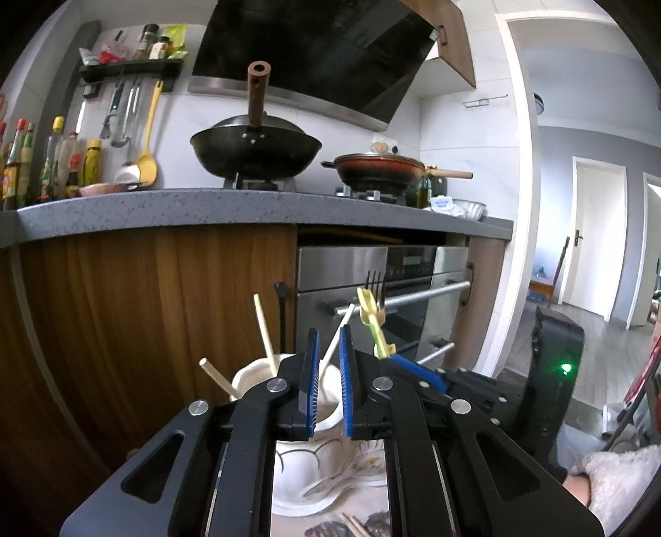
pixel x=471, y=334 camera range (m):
0.93
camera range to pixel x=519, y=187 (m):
0.86
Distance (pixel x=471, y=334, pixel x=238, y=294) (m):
0.95
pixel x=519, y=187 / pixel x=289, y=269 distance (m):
1.09
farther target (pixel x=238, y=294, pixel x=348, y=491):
pixel x=238, y=294
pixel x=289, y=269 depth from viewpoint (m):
0.40
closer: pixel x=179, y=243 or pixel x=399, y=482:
pixel x=399, y=482
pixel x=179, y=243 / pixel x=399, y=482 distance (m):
0.35
